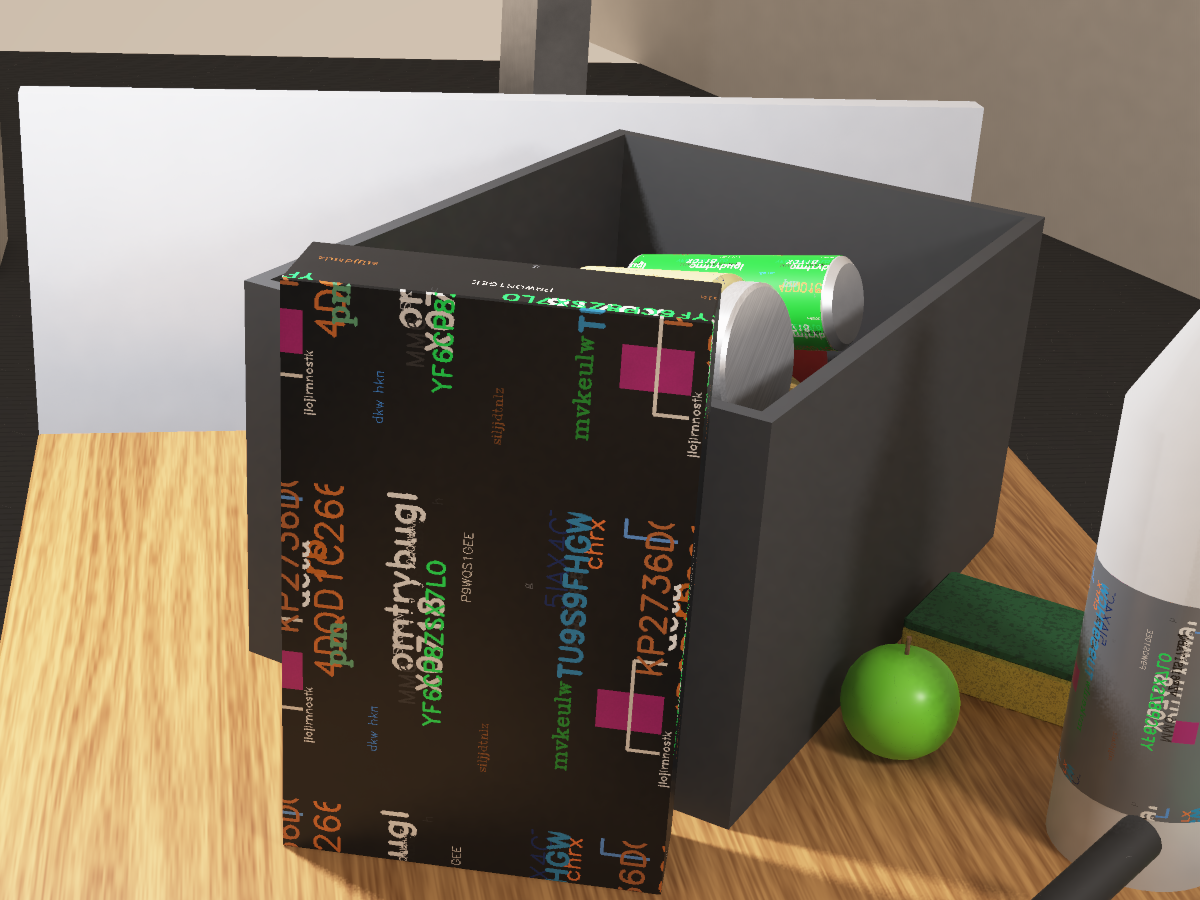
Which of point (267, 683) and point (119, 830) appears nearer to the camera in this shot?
point (119, 830)

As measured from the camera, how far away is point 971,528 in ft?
4.04

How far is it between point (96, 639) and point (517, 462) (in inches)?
14.73

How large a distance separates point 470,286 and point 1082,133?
3.53m

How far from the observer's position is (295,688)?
2.923 ft

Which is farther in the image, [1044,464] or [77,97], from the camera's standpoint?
[1044,464]

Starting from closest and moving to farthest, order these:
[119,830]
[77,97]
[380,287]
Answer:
[380,287]
[119,830]
[77,97]

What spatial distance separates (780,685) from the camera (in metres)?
0.98

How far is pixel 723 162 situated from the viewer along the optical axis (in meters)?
1.28

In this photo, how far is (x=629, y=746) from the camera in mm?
880

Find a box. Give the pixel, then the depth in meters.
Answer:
(488, 558), 0.851 meters

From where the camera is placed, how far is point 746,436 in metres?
0.88

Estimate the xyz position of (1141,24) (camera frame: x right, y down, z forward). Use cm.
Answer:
(109.6, -86.1, 393.3)

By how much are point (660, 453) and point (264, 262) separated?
685mm

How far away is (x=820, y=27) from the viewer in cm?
481.2

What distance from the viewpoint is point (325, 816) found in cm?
91.7

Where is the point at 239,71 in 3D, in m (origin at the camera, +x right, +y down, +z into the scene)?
(-0.956, -1.004, 5.153)

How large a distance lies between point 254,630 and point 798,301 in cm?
35.3
